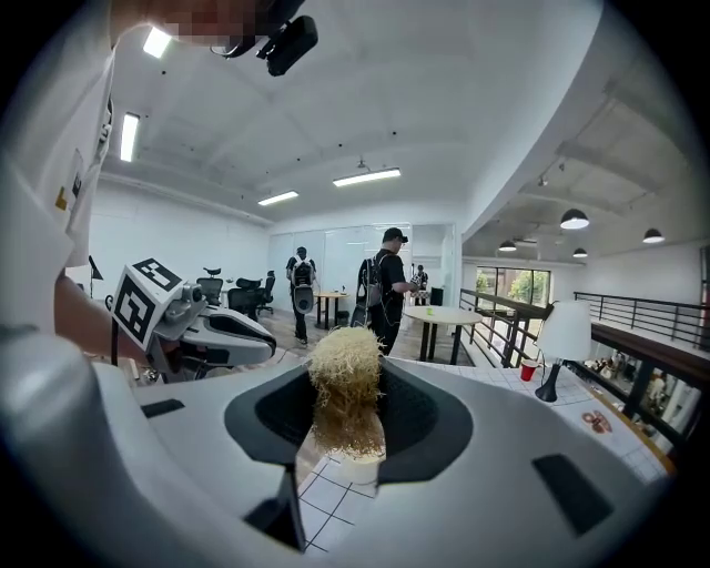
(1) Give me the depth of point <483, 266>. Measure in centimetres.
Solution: Roughly 510.4 cm from the viewpoint.
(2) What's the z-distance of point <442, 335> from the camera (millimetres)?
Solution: Around 3101 mm.
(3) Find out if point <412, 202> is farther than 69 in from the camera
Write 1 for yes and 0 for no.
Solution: 1
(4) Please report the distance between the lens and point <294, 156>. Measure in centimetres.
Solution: The camera is 317.0 cm from point <294, 156>.
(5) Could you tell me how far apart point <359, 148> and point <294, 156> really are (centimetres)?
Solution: Approximately 147.9 cm.
